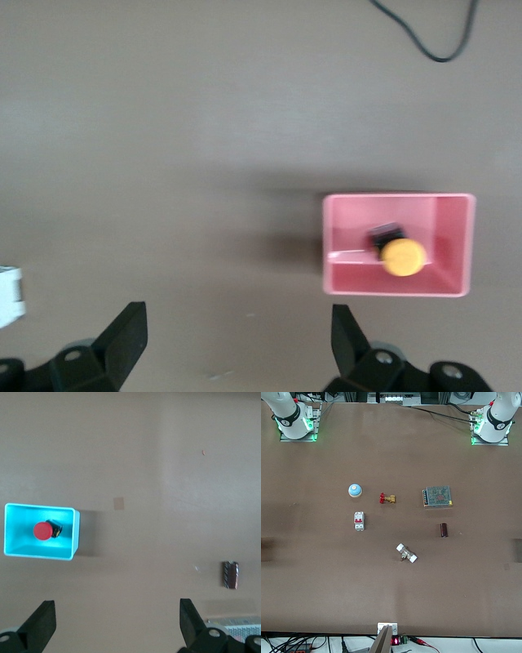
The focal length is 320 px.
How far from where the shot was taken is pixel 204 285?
0.431 m

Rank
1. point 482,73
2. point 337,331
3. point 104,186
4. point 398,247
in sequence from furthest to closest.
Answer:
point 104,186
point 482,73
point 398,247
point 337,331

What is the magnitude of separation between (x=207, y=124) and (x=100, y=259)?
0.245m

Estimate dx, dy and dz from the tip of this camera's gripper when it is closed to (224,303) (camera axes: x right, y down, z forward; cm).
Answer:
(-4.3, 8.5, 26.8)

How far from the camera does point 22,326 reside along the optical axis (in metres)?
0.475

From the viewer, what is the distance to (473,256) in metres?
0.386

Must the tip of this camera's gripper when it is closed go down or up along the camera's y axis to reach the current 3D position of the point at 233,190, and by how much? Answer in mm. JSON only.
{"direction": "up", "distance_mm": 69}

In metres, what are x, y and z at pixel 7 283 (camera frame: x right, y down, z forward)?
(-0.361, 0.122, 0.442)

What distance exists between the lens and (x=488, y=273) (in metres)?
0.386

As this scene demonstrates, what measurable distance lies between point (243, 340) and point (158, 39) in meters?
0.412

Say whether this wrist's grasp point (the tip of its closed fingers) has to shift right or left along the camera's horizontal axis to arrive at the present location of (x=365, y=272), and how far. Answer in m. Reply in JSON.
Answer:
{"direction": "right", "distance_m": 0.134}

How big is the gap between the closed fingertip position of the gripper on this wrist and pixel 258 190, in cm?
25.0

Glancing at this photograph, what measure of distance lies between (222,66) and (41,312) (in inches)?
17.37

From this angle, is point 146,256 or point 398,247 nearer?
point 398,247

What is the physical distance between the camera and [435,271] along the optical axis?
377 mm

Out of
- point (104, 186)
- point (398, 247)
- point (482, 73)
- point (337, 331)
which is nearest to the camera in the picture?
point (337, 331)

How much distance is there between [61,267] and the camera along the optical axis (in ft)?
1.483

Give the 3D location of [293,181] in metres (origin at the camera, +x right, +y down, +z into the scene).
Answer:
(0.038, -0.020, 0.397)

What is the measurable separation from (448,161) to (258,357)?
35.4 cm

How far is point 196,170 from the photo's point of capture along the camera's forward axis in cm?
40.9

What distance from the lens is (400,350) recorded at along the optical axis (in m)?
0.413

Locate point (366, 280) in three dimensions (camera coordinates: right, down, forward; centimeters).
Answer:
(11.9, 9.5, 36.2)

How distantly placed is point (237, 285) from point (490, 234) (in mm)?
324

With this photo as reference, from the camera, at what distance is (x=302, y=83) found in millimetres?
379

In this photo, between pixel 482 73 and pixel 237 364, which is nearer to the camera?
pixel 482 73

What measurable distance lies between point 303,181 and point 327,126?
0.074m

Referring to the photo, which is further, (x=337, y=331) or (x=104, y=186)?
(x=104, y=186)
